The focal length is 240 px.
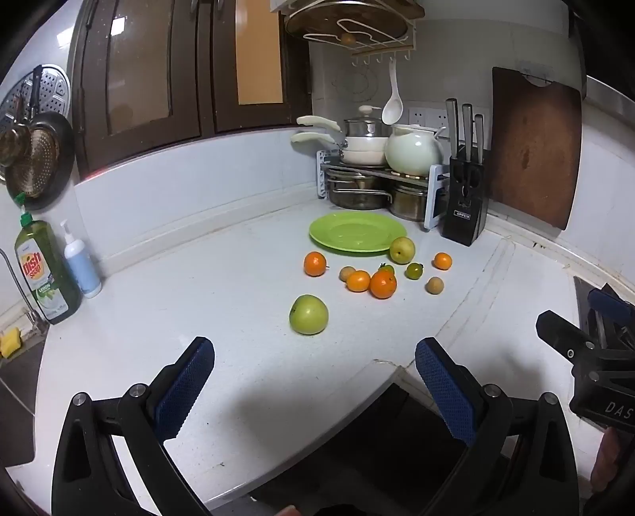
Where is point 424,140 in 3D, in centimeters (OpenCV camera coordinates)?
(26.1, -30.8, 48.3)

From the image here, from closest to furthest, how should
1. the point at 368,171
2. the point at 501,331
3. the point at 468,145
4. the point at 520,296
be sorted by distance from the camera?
the point at 501,331
the point at 520,296
the point at 468,145
the point at 368,171

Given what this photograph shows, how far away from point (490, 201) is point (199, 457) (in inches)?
32.61

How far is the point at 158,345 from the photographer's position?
29.0 centimetres

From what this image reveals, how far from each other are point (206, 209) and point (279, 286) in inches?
14.34

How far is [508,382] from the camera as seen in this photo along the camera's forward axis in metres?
0.207

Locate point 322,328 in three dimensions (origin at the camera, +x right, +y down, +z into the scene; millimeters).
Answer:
(10, 75, 307)

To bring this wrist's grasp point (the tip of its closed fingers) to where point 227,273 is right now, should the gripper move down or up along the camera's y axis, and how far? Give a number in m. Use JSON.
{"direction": "up", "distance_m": 0.027}

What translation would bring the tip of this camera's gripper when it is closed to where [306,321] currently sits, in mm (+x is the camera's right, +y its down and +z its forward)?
(-9, 29, 163)

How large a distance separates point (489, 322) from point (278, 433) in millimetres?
330

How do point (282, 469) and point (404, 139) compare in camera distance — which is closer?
point (282, 469)

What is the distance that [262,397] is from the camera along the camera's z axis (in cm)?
23.5

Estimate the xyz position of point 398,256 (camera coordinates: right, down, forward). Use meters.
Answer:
(0.155, -0.024, 0.434)

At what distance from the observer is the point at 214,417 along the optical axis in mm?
209

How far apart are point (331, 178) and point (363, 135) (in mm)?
167

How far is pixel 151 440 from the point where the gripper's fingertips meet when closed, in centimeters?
9.9

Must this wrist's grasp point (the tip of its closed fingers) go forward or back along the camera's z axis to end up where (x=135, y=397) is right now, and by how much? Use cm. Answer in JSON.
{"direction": "back", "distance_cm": 7.4}

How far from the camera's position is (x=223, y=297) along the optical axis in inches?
15.21

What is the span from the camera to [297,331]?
31.8 centimetres

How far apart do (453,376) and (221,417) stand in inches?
9.24

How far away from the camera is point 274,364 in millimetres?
273

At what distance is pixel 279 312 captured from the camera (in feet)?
1.154

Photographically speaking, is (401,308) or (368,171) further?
(368,171)

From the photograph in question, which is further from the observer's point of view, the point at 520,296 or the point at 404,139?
the point at 404,139

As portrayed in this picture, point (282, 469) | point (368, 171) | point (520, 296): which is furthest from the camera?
point (368, 171)

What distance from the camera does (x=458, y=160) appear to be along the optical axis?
0.424 meters

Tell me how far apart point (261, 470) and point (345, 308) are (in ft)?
0.814
